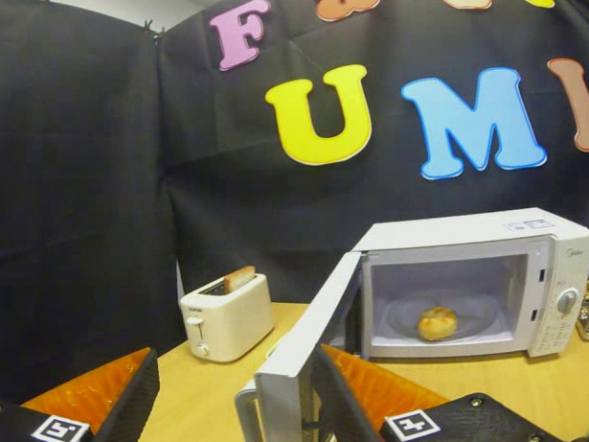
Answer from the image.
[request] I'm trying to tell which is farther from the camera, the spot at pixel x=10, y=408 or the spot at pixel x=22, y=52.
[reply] the spot at pixel x=22, y=52
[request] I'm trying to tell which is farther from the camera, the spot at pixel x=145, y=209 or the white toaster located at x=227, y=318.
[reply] the spot at pixel x=145, y=209
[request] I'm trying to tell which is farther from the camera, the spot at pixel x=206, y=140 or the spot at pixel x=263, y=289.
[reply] the spot at pixel x=206, y=140
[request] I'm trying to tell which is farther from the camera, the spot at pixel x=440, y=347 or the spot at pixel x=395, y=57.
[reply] the spot at pixel x=395, y=57
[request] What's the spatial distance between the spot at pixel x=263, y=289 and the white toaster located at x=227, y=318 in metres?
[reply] 0.144 meters
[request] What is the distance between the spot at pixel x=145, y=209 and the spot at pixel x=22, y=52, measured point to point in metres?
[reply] 0.750 meters
